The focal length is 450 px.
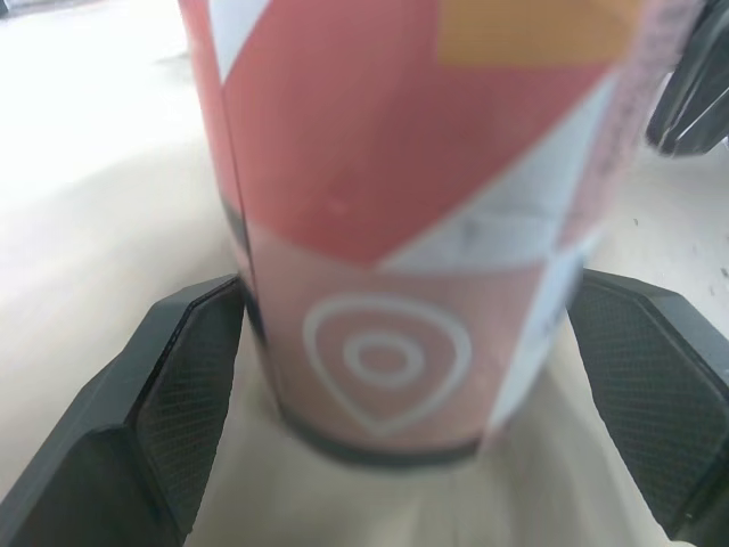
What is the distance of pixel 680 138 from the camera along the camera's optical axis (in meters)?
0.095

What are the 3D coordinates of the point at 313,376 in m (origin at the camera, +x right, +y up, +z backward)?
(-0.009, -0.018, -0.077)

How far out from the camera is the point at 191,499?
0.067 m

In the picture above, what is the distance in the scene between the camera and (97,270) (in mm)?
126

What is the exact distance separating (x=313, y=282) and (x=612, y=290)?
0.051 meters

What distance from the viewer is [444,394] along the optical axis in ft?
0.248

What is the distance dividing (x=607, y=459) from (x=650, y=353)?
1.26 inches

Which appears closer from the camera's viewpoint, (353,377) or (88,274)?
(353,377)

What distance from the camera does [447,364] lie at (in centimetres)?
7.0

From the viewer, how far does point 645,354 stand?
68 mm

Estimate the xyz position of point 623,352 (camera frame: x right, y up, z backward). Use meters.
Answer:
(0.043, -0.014, -0.073)

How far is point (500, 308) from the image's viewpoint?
6.8 centimetres

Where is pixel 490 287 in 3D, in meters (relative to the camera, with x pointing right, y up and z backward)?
(0.018, -0.003, -0.064)

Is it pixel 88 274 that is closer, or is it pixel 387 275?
pixel 387 275

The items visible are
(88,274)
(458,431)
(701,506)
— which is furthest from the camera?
(88,274)

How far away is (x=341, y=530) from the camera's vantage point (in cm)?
7.7

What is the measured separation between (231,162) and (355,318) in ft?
0.094

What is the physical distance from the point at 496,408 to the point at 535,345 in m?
0.014

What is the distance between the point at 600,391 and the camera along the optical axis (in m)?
0.078

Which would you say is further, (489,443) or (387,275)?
(489,443)

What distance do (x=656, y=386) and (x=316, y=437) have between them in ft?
0.191

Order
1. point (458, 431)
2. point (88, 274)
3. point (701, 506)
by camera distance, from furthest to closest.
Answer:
point (88, 274) → point (458, 431) → point (701, 506)
